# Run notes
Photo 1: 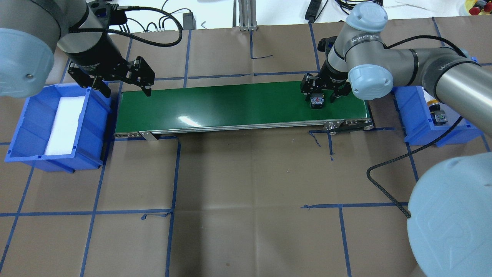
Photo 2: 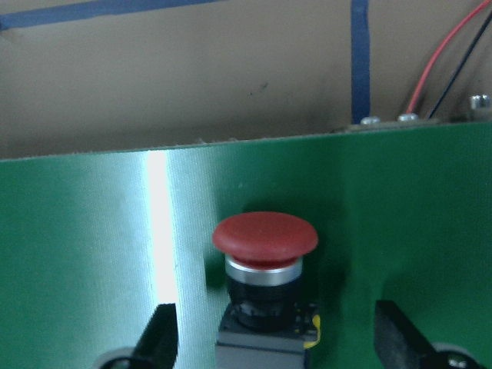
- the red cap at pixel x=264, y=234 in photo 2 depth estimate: 13.5cm
